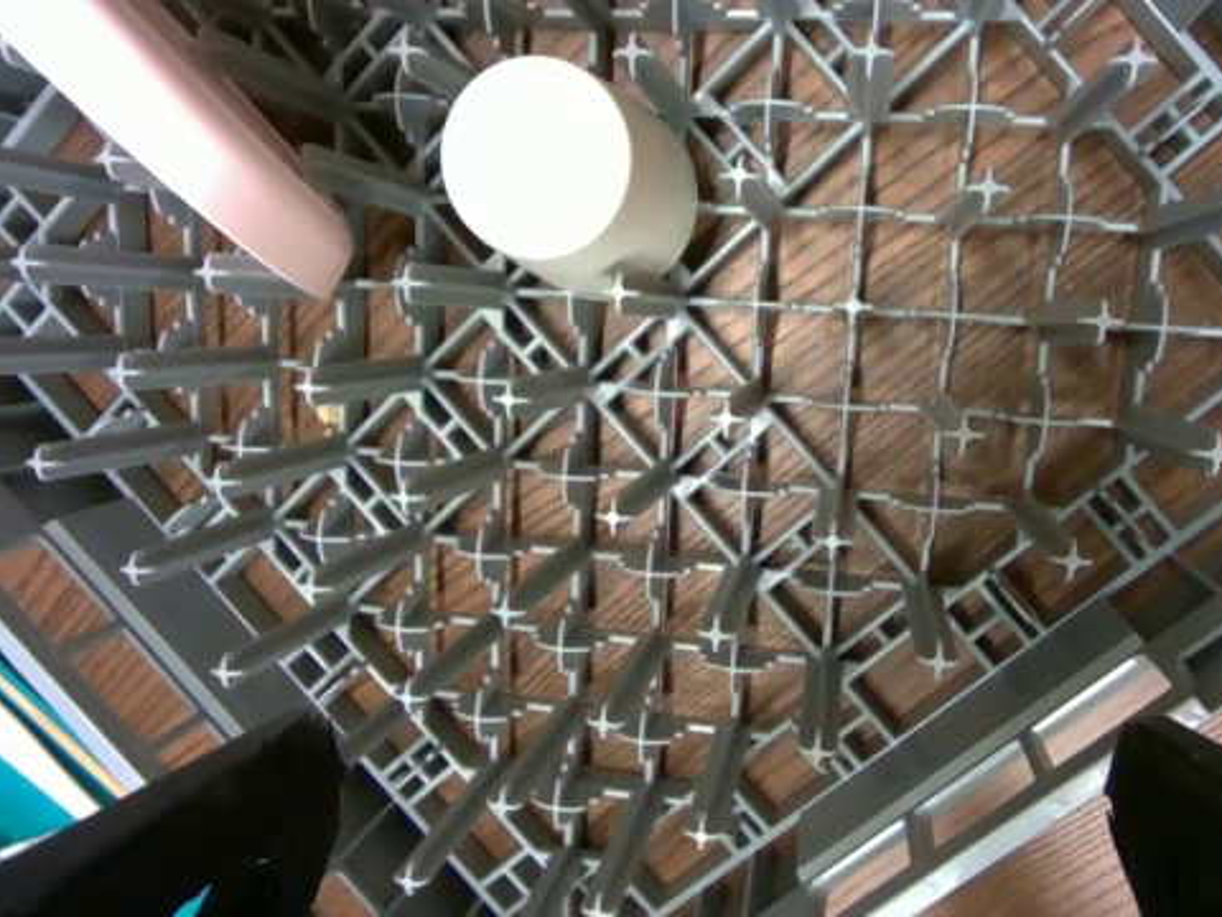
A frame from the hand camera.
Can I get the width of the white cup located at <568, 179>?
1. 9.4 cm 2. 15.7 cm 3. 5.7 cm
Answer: 3
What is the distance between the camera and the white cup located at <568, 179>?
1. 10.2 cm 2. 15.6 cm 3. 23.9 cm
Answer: 3
